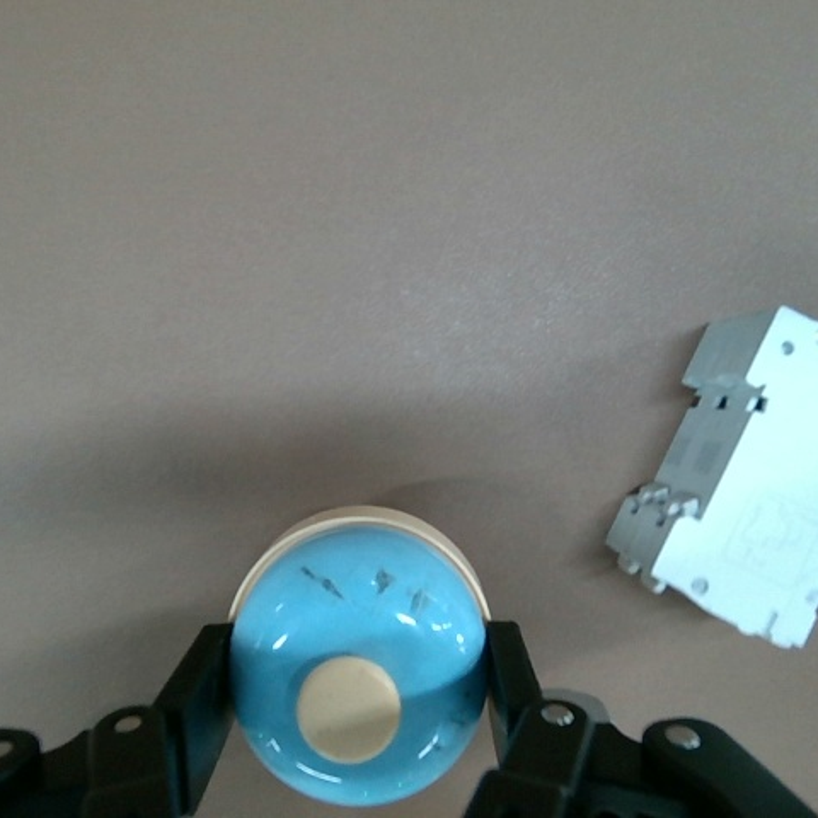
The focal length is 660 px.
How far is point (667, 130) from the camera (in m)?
0.191
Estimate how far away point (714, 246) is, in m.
0.192
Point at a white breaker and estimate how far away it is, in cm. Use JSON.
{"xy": [783, 479], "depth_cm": 16.0}
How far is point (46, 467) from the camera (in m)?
0.188
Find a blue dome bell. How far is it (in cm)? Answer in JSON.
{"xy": [357, 684], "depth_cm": 12.7}
